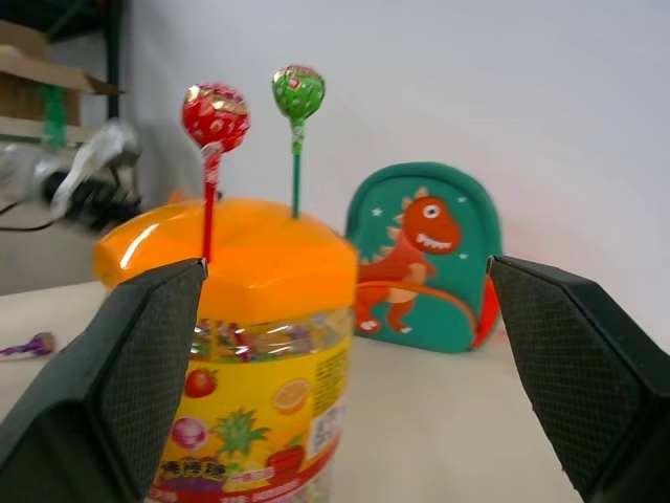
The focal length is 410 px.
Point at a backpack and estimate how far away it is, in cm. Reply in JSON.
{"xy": [422, 220], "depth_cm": 57.7}
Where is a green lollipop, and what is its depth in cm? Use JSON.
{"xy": [298, 88], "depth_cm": 21.4}
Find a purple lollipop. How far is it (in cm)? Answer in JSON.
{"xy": [43, 345], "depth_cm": 46.9}
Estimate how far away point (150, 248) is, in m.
0.179
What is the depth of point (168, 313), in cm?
7.8
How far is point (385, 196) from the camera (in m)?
0.590
